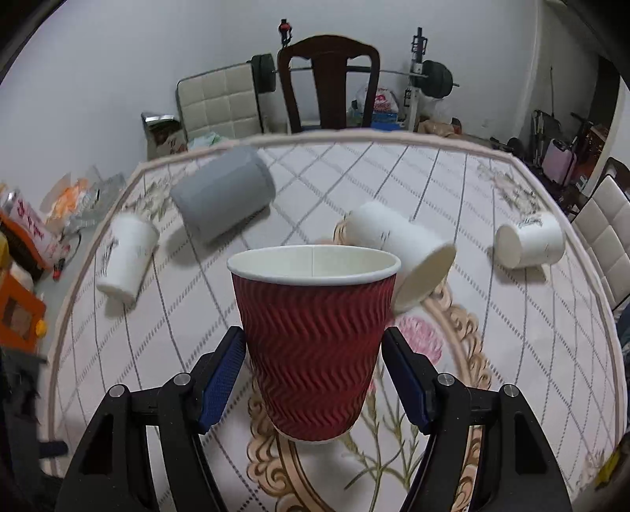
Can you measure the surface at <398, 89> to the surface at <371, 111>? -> 50.1 in.
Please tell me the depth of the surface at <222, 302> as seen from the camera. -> 8.9 in.
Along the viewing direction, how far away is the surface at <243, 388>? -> 7.1 in.
